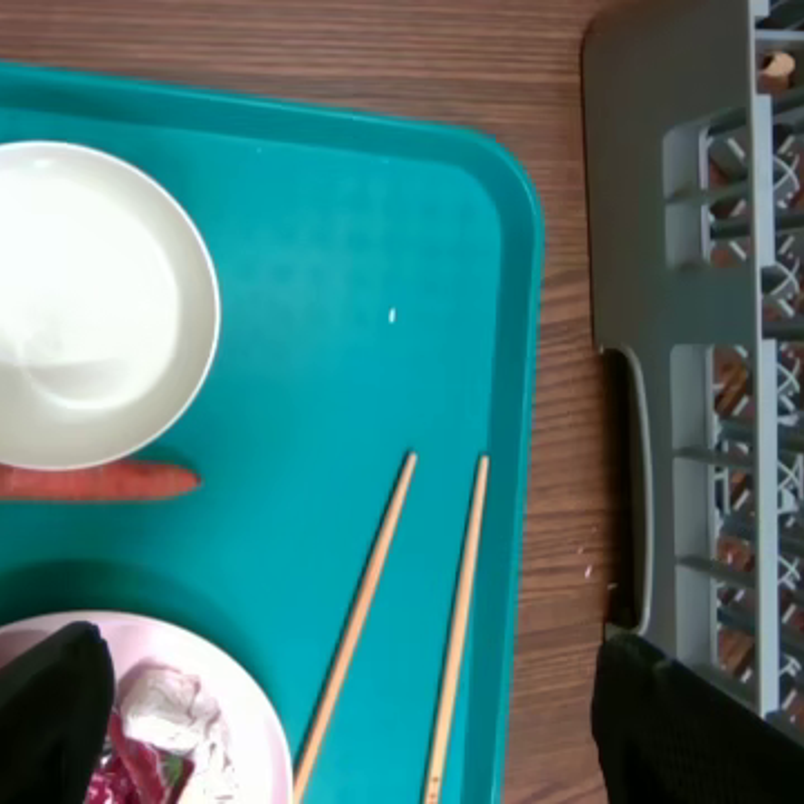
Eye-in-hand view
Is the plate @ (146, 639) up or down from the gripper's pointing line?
down
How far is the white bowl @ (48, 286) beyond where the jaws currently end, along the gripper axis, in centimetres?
21.7
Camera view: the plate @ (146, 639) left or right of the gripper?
left
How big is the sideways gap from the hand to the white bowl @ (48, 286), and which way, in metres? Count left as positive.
+0.126
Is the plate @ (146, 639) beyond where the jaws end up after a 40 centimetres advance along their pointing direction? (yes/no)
no
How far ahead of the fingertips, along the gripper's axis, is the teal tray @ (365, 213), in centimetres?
27.4
